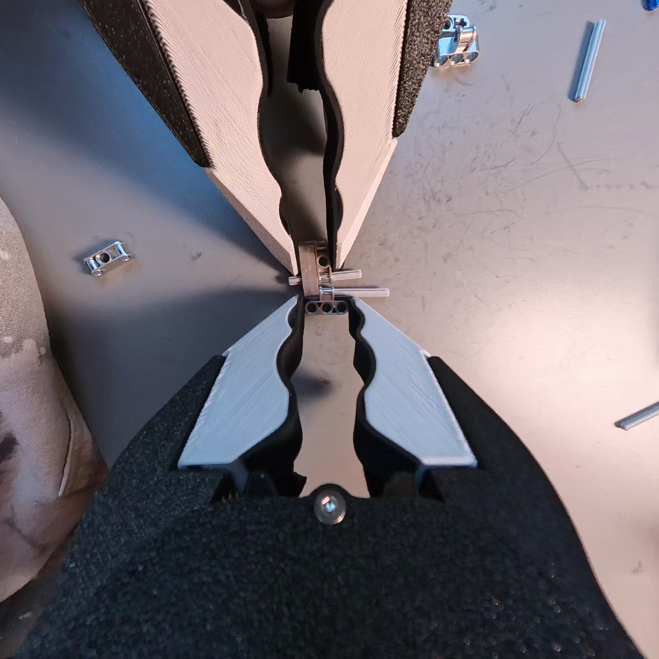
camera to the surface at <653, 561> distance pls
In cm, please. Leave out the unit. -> 18.2
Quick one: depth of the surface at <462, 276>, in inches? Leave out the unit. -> 6.2
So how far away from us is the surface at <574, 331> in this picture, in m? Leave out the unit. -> 0.165
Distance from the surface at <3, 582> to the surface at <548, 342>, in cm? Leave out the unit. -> 33.3
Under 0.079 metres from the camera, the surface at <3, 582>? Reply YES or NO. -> NO.
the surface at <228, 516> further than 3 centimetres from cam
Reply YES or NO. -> YES.
